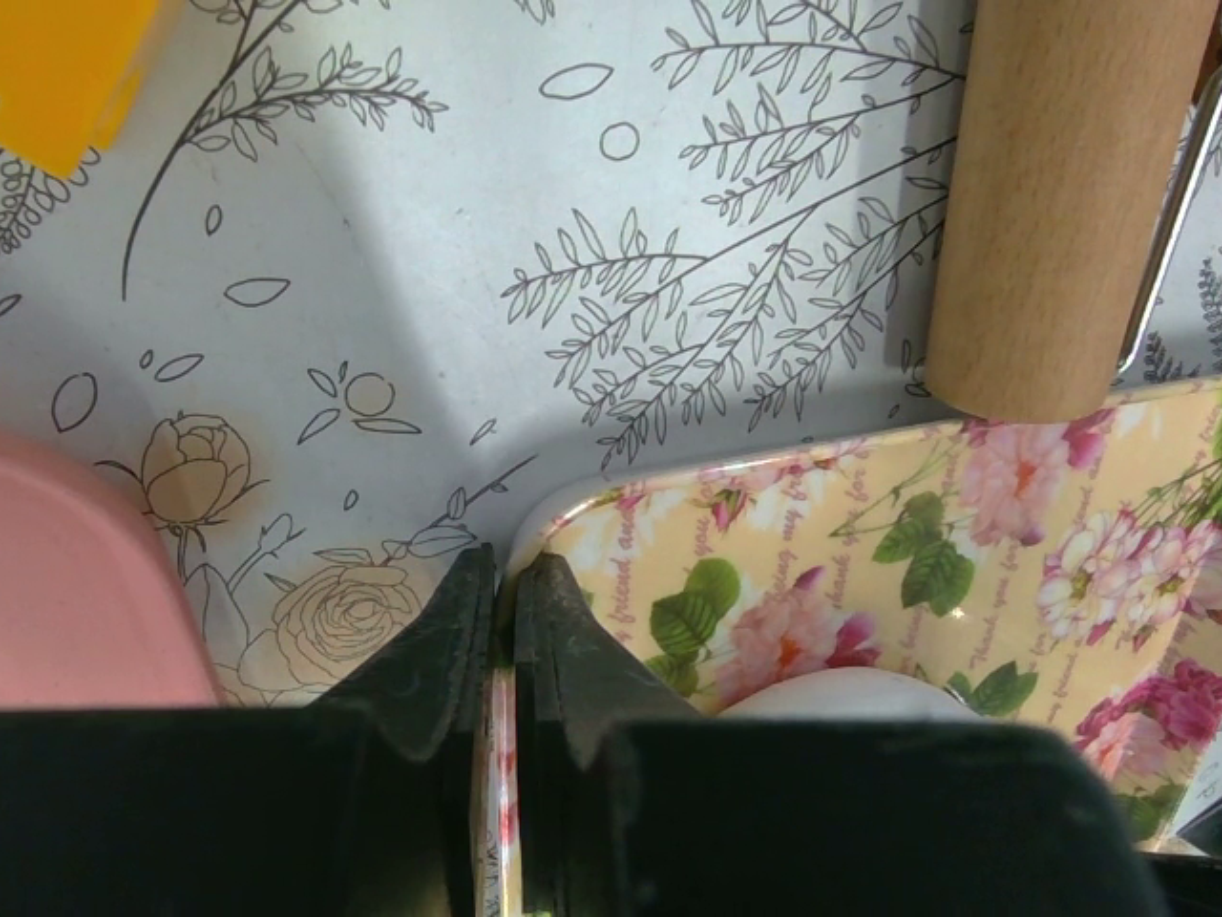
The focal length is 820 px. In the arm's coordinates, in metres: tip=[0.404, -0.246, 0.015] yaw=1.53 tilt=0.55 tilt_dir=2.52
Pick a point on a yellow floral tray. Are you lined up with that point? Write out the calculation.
Yellow floral tray: pixel (1041, 564)
Going straight down, the gripper lands at: (510, 566)
Gap right in the picture ≈ 0.133 m
Gap up in the picture ≈ -0.023 m
Picture right, in the arm's axes = (cos(yaw), sin(yaw)) = (cos(1.53), sin(1.53)) = (0.041, 0.999)
Picture up, in the arm's axes = (-sin(yaw), cos(yaw)) = (-0.999, 0.041)
Move = gap right × picture right + gap up × picture up = 0.133 × (0.041, 0.999) + (-0.023) × (-0.999, 0.041) = (0.028, 0.132) m
Goal = tip + move = (0.404, -0.246) + (0.028, 0.132) = (0.432, -0.114) m
Distance to move = √(0.028² + 0.132²) = 0.135 m
Lined up (within 0.02 m)? 0.135 ≥ 0.02, so no
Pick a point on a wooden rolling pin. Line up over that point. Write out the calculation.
Wooden rolling pin: pixel (1085, 65)
Going straight down, the gripper lands at: (510, 566)
Gap right in the picture ≈ 0.079 m
Gap up in the picture ≈ 0.083 m
Picture right, in the arm's axes = (cos(yaw), sin(yaw)) = (cos(1.53), sin(1.53)) = (0.041, 0.999)
Picture up, in the arm's axes = (-sin(yaw), cos(yaw)) = (-0.999, 0.041)
Move = gap right × picture right + gap up × picture up = 0.079 × (0.041, 0.999) + 0.083 × (-0.999, 0.041) = (-0.080, 0.082) m
Goal = tip + move = (0.404, -0.246) + (-0.080, 0.082) = (0.324, -0.164) m
Distance to move = √((-0.080)² + 0.082²) = 0.115 m
Lined up to begin with (within 0.02 m)? 0.115 ≥ 0.02, so no
